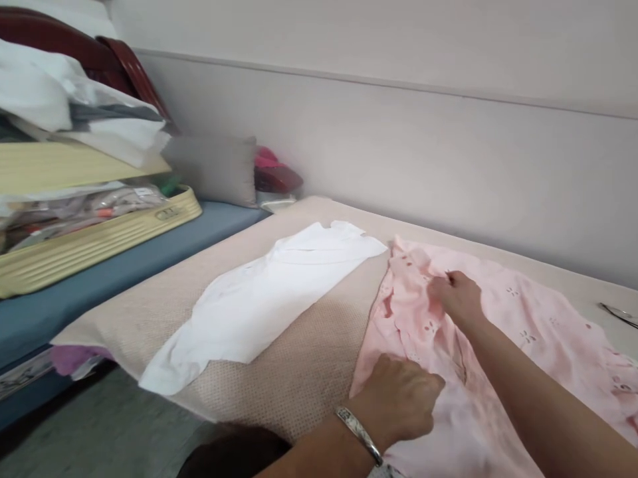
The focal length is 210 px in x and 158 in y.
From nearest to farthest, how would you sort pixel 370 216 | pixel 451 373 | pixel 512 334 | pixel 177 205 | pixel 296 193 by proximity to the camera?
pixel 451 373 → pixel 512 334 → pixel 177 205 → pixel 370 216 → pixel 296 193

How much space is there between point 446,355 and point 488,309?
0.22 metres

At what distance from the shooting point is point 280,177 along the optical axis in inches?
32.48

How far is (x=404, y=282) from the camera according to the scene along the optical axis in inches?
18.50

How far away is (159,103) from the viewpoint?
82.1 centimetres

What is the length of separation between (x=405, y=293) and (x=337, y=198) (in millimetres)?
547

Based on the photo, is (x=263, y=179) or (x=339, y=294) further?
(x=263, y=179)

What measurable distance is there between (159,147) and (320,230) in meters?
0.47

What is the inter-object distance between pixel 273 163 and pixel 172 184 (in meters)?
0.36

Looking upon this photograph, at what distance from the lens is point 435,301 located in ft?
1.29

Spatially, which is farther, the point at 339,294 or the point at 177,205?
the point at 177,205

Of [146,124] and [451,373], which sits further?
[146,124]

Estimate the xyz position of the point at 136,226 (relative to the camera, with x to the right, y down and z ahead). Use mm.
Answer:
(-439, -40, 531)

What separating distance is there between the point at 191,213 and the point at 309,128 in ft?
1.70

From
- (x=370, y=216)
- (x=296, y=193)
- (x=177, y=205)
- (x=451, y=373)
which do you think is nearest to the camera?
(x=451, y=373)

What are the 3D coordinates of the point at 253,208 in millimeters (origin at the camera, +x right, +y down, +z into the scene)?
(-236, -149, 779)

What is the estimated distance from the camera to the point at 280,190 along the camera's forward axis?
847 millimetres

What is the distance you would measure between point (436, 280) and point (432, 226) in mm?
433

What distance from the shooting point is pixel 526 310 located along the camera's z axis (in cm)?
50.0

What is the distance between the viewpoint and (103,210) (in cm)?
47.9

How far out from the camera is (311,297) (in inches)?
18.04

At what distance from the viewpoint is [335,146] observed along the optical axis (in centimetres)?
69.0

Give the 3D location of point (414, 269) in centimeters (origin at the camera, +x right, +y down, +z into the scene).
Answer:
(22.2, 9.4, 47.5)
